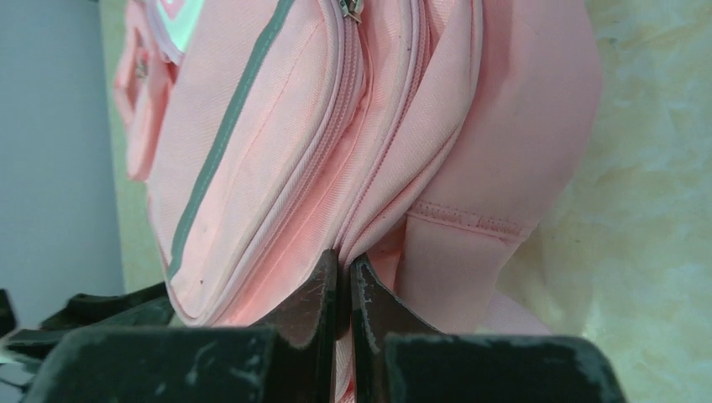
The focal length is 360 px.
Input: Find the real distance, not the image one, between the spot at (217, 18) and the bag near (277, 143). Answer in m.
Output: Roughly 0.096 m in a straight line.
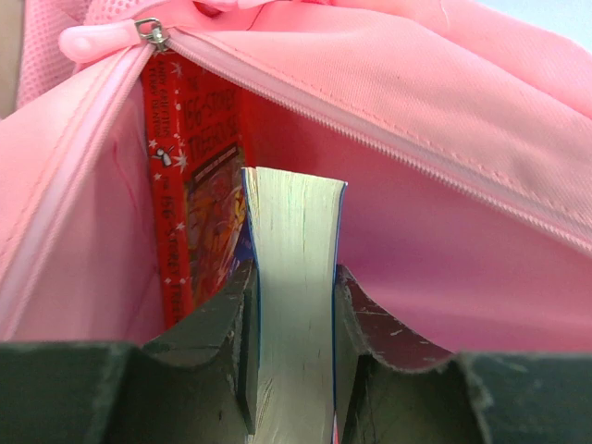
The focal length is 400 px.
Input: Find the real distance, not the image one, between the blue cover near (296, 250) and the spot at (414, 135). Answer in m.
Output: Roughly 0.050 m in a straight line.
